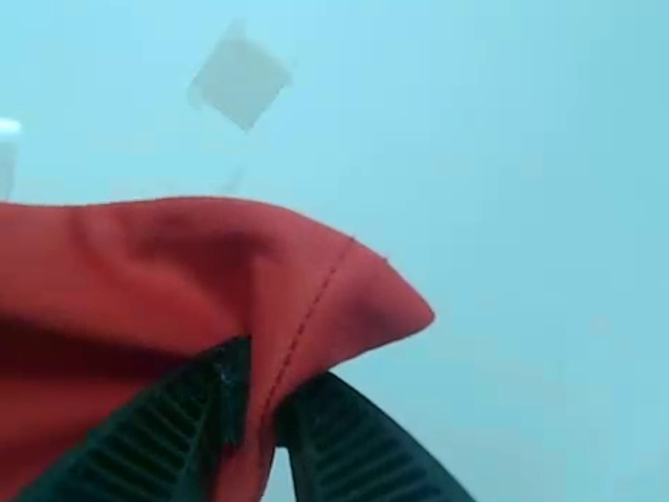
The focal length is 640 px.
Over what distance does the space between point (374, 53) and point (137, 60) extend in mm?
190

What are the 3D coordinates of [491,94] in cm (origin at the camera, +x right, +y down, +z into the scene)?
(13.2, -13.2, 54.9)

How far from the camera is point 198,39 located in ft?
1.648

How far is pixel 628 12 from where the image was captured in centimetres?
54.2

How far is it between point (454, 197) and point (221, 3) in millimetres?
253

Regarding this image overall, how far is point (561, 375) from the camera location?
0.644m

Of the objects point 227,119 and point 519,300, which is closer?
point 227,119

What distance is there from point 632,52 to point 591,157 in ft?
0.301

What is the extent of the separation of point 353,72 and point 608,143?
235 millimetres

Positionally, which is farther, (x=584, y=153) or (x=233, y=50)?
(x=584, y=153)

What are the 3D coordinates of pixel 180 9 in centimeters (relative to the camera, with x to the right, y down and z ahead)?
(-11.9, -18.7, 49.3)

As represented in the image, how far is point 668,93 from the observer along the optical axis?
567 mm

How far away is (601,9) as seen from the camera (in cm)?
53.8

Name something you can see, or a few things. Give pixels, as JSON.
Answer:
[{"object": "red shirt", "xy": [52, 315]}]

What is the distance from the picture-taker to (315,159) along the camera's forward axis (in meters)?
0.546

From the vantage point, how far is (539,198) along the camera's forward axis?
1.914ft

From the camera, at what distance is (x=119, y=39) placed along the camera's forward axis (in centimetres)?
49.3
